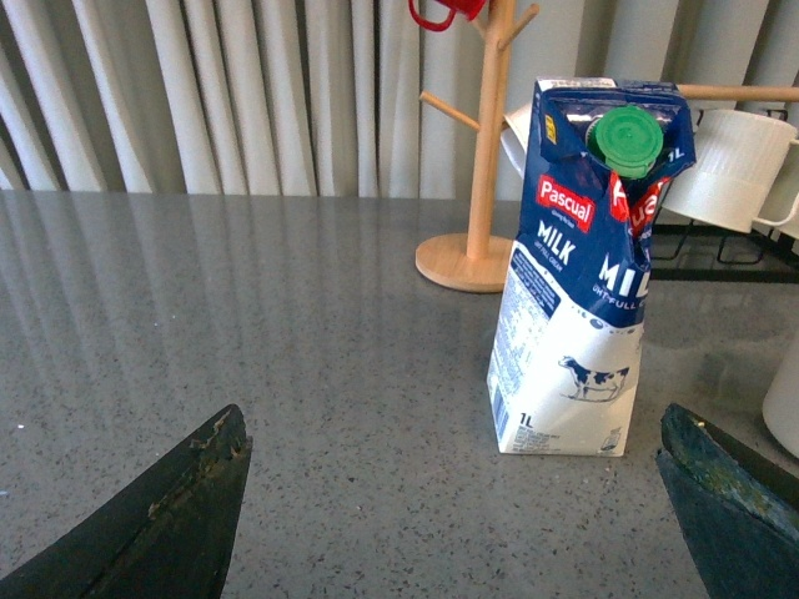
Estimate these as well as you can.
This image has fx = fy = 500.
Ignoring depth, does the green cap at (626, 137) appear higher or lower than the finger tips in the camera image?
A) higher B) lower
A)
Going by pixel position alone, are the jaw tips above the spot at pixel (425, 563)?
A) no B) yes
B)
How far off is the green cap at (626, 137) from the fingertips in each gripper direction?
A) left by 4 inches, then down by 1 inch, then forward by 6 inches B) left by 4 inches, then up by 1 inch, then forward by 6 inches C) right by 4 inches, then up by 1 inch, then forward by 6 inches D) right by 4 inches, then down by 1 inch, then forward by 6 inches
C)
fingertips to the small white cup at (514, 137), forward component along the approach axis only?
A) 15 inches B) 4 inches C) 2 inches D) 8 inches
A)
